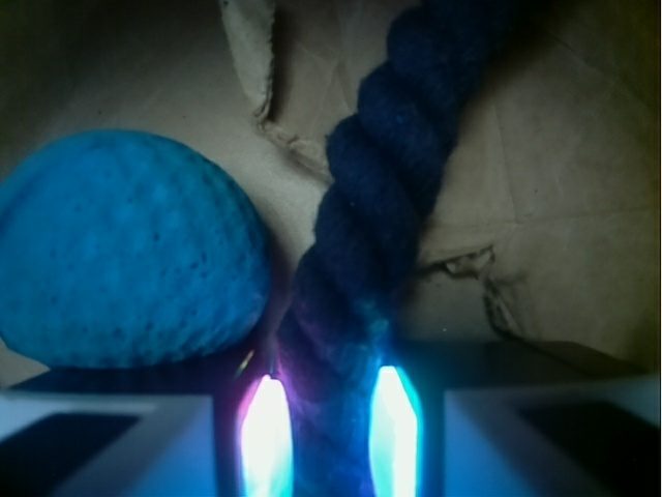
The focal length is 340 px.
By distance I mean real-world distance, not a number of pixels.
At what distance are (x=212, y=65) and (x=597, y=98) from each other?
0.253ft

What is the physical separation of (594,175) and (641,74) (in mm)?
25

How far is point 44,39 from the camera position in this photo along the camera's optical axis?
64 mm

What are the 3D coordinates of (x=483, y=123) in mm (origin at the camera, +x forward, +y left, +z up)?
(64, -33, 25)

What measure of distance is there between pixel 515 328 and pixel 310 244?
0.136ft

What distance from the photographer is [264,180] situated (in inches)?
2.62

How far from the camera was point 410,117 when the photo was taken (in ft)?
0.173

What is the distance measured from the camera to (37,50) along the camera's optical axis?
0.211 ft

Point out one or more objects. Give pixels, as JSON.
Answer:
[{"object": "round teal ball", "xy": [125, 250]}, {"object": "blue rope", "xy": [378, 198]}]

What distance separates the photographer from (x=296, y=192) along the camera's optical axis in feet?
0.217

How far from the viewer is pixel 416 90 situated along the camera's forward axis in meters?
0.054

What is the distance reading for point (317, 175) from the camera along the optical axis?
66 mm

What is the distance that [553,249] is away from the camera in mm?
61

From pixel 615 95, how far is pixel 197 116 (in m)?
0.084

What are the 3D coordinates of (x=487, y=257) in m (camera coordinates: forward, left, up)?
(0.063, -0.032, -0.001)
